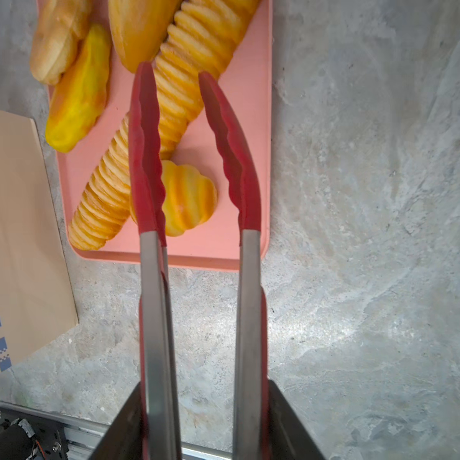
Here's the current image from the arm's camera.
forward gap from the gripper tips along the approach axis to the long baguette at (206, 32) (millimeters): 197
fingertip line-up move for the long baguette at (206, 32) (millimeters; positive means right and up): -2, 138
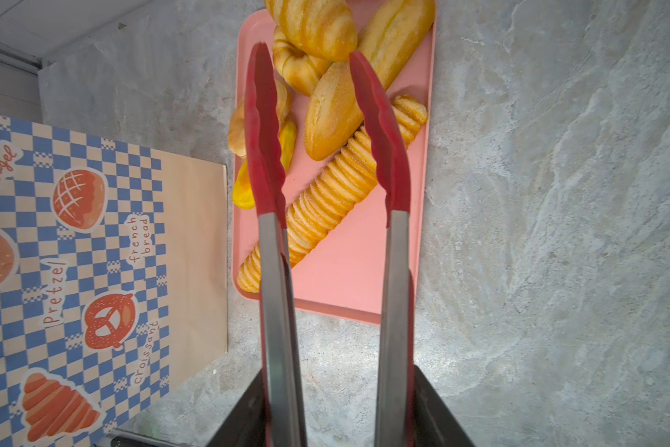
forward gap from the gripper tips along the approach axis to the golden croissant at (306, 3) (millimeters): 252
fingertip line-up move for the golden croissant at (306, 3) (millimeters; count right and up as positive): -35, 152
